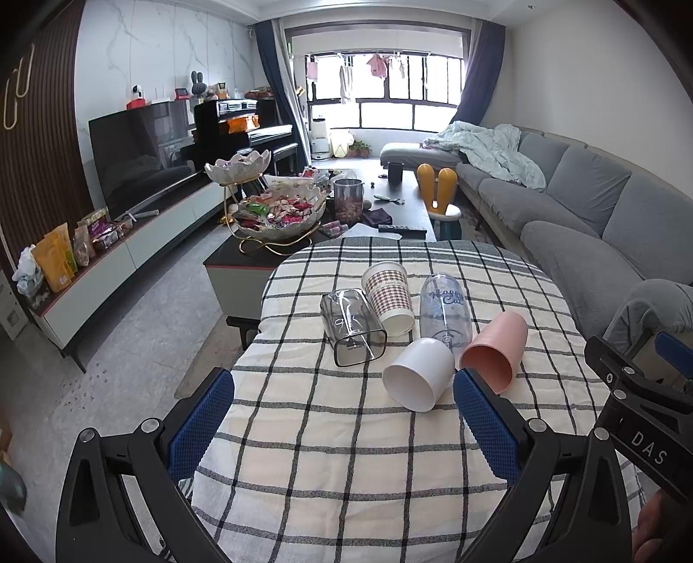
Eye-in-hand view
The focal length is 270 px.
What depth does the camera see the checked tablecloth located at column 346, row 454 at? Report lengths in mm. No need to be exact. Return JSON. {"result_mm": 243}
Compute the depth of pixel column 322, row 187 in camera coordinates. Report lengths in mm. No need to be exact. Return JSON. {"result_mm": 945}
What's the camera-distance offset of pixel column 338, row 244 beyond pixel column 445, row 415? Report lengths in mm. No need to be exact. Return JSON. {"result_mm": 320}
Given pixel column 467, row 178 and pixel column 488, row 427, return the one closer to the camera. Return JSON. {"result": "pixel column 488, row 427"}
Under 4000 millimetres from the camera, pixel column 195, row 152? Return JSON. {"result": true}
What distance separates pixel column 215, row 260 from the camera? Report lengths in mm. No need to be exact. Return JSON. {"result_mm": 747}
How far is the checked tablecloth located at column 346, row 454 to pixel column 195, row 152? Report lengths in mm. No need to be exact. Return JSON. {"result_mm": 2700}
